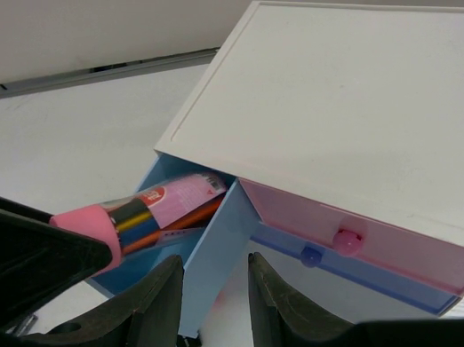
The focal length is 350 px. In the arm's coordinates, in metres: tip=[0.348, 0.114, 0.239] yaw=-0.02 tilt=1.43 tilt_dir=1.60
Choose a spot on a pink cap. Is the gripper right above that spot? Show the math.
Pink cap: at (90, 221)
Spot straight below the gripper: (251, 299)
Offset right in the image ≈ -0.078 m
Offset up in the image ≈ 0.038 m
Image right, in the arm's axes = (cos(yaw), sin(yaw)) = (cos(-0.02), sin(-0.02)) = (1.000, -0.020)
Image up, in the arm's axes = (-sin(yaw), cos(yaw)) = (0.020, 1.000)
Move = offset right * image right + offset up * image up = -0.078 * (1.000, -0.020) + 0.038 * (0.020, 1.000) = (-0.077, 0.040) m
New position = tip + move = (0.348, 0.114) + (-0.077, 0.040) = (0.271, 0.154) m
Distance to move = sqrt((-0.077)^2 + 0.040^2) = 0.087 m
Lined up (within 0.02 m)? 0.087 >= 0.02, so no
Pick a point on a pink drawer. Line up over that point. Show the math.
Pink drawer: at (452, 268)
Spot straight below the gripper: (251, 299)
Offset right in the image ≈ 0.110 m
Offset up in the image ≈ 0.015 m
Image right, in the arm's axes = (cos(yaw), sin(yaw)) = (cos(-0.02), sin(-0.02)) = (1.000, -0.020)
Image up, in the arm's axes = (-sin(yaw), cos(yaw)) = (0.020, 1.000)
Move = offset right * image right + offset up * image up = 0.110 * (1.000, -0.020) + 0.015 * (0.020, 1.000) = (0.110, 0.013) m
New position = tip + move = (0.348, 0.114) + (0.110, 0.013) = (0.458, 0.127) m
Distance to move = sqrt(0.110^2 + 0.013^2) = 0.111 m
Lined up already (within 0.02 m)? 0.111 >= 0.02, so no
